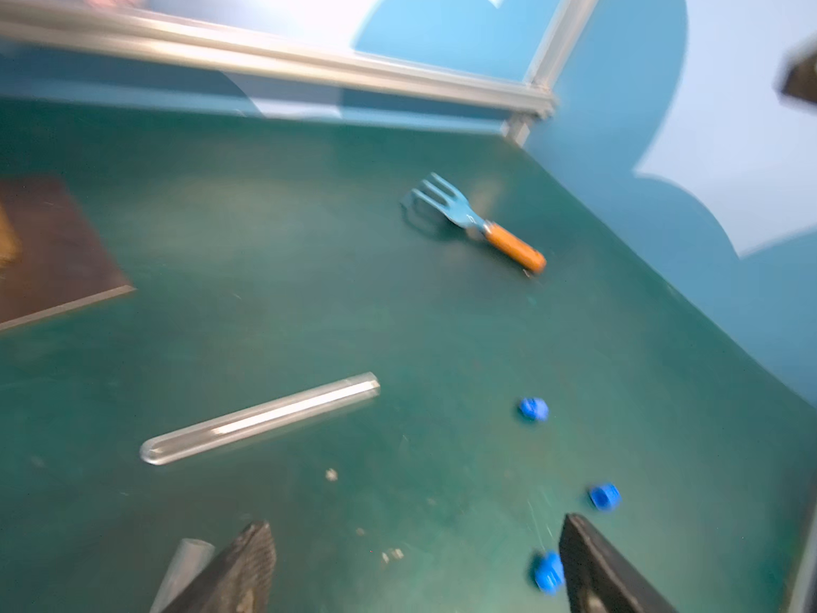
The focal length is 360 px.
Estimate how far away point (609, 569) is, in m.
0.077
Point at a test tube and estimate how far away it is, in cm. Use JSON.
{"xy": [205, 436], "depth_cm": 22.1}
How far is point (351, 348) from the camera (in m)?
0.294
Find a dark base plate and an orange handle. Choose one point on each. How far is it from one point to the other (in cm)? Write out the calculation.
Dark base plate: pixel (63, 274), depth ≈ 24.8 cm
Orange handle: pixel (510, 245), depth ≈ 44.5 cm
Gap across the image ≈ 36.6 cm
Depth gap = 44.5 − 24.8 = 19.7 cm
Total distance = √(gap across the image² + depth gap²) = √(36.6² + 19.7²) = 41.6 cm
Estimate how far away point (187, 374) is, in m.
0.239
